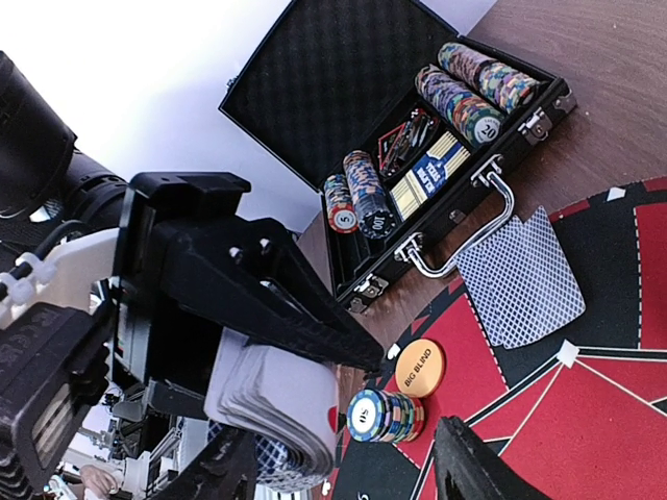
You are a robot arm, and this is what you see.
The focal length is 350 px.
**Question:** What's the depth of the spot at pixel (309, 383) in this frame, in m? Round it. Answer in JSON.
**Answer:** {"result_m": 0.10}

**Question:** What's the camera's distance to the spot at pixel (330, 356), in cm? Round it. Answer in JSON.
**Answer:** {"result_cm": 11}

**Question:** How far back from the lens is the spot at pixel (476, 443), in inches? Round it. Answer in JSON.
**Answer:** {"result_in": 3}

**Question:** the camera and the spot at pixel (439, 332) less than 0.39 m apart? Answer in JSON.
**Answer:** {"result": true}

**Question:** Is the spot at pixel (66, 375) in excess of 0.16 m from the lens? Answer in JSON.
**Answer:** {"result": false}

